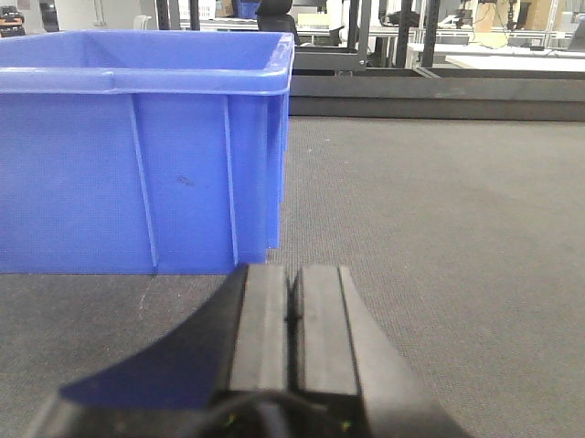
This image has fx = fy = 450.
1. Out of the surface at <247, 276> and the surface at <57, 223>, which one is the farther away?
the surface at <57, 223>
2. The surface at <515, 189> vs the surface at <104, 140>, which is nearer the lens?
the surface at <104, 140>
3. What's the distance from my viewpoint to the surface at <24, 97>? (Unit: centimeters) Roughly is fine. Say it as you would aloud.
thirty centimetres
4. Let me know the depth of the surface at <20, 47>. (Unit: centimeters) Roughly is fine. Say it as you would aloud.
fifty-two centimetres
5. I'd like the distance from the camera to the surface at <112, 329>. (Unit: centimeters) Roughly is fine. Say it as you would aloud.
thirty-two centimetres
